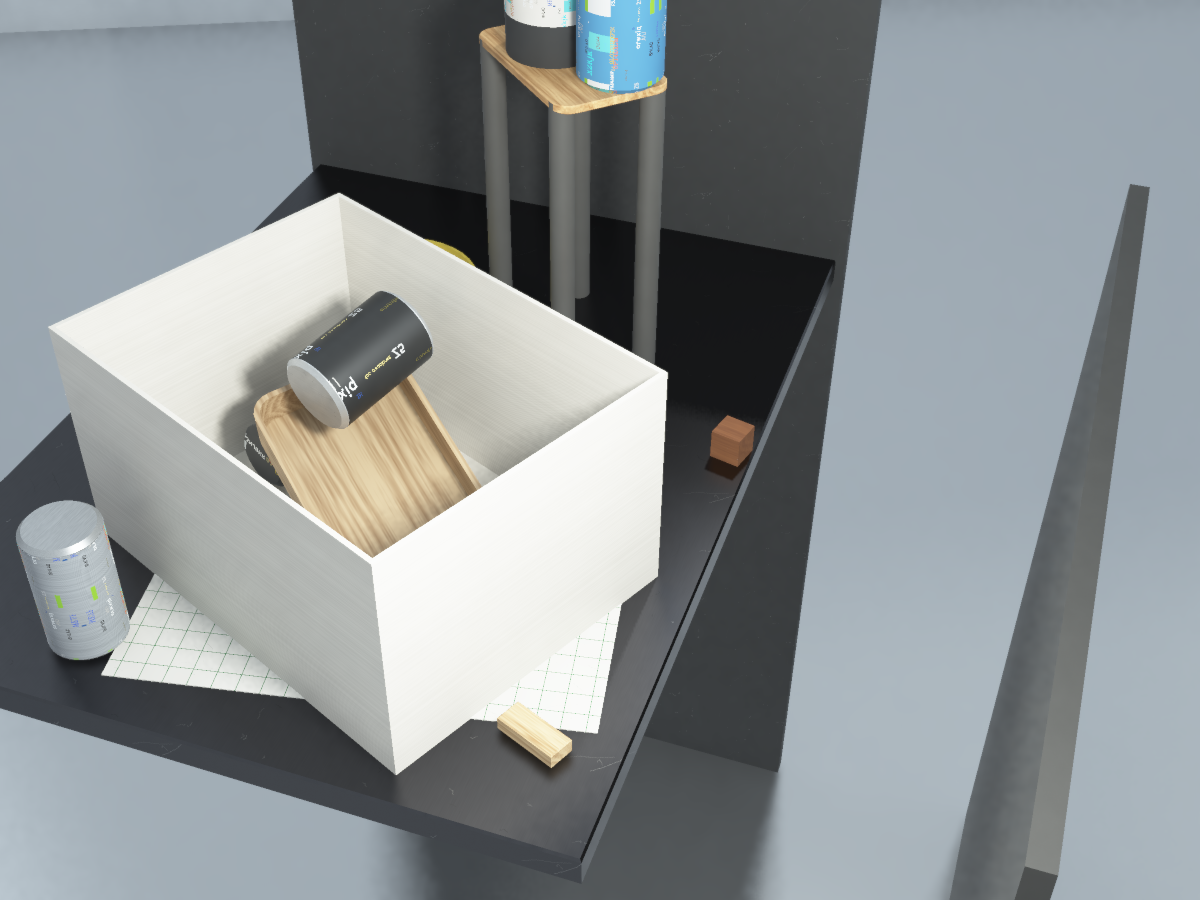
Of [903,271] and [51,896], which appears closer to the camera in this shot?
[51,896]

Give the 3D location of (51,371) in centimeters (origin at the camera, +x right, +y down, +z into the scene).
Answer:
(-110.0, -15.7, 306.2)

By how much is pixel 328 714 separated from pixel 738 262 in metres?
0.769

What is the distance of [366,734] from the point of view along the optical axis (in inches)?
45.72

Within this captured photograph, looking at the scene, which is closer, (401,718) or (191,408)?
(401,718)

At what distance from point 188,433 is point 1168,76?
3.688 meters

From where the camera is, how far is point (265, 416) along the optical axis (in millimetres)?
1348

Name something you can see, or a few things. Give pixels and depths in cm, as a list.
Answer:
- block (534, 734): 117.0 cm

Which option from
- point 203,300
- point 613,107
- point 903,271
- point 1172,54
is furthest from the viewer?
point 1172,54

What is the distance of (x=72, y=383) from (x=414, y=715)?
40.2 centimetres

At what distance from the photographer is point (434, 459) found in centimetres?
135.1

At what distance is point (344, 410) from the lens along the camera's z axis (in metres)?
1.274

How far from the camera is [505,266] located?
1.589 m

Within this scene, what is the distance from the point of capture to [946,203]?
3.615 meters

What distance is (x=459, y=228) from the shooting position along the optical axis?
177.5 cm

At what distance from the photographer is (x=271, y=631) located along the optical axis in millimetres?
1198

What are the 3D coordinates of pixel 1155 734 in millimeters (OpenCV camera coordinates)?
(860, 440, 2363)

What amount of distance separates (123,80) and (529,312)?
3173 millimetres
